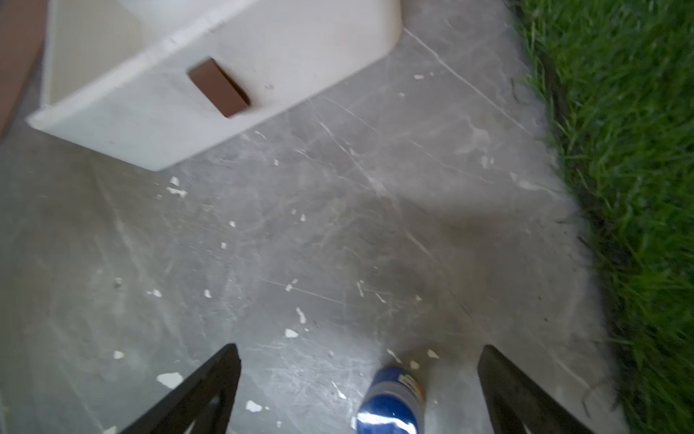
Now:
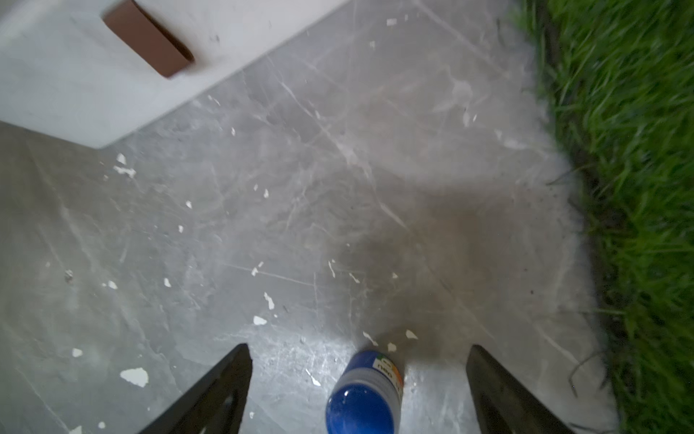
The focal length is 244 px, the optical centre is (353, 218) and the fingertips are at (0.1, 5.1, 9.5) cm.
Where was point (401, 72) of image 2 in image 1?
[427, 119]
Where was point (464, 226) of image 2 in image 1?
[482, 255]
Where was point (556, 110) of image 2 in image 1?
[564, 158]
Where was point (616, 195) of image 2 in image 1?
[621, 235]
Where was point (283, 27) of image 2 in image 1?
[326, 78]
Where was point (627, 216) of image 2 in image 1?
[631, 254]
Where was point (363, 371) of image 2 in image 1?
[391, 383]
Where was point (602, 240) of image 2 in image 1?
[609, 275]
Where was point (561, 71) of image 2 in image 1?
[569, 126]
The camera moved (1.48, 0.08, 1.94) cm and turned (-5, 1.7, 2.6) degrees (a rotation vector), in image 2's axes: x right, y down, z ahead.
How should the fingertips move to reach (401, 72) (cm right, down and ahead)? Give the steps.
In image 1: (427, 119)
Lens distortion: small, but non-square pixels can throw off triangulation
Depth: about 15.6 cm
Right of the camera: about 3.1 cm
Down from the camera: about -8.7 cm
Offset = (right, down, depth) - fingertips = (3.1, -8.7, 15.6) - (0.1, 5.1, 9.5) = (3.0, -13.8, 6.1) cm
Would closing now pinch that exact spot? no
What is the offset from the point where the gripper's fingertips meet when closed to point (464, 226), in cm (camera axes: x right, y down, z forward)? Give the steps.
In image 1: (482, 255)
Lens distortion: small, but non-square pixels can throw off triangulation
Depth: about 13.8 cm
Right of the camera = (x - centre x) * depth / focal length = (464 - 353) * 13.8 / 244 = 6.3 cm
Down from the camera = (y - centre y) * depth / focal length = (226 - 218) * 13.8 / 244 = 0.5 cm
Offset = (right, down, depth) - fingertips = (6.3, 0.5, 13.8) - (0.1, 5.1, 9.5) = (6.2, -4.6, 4.3) cm
Would closing now pinch that exact spot? no
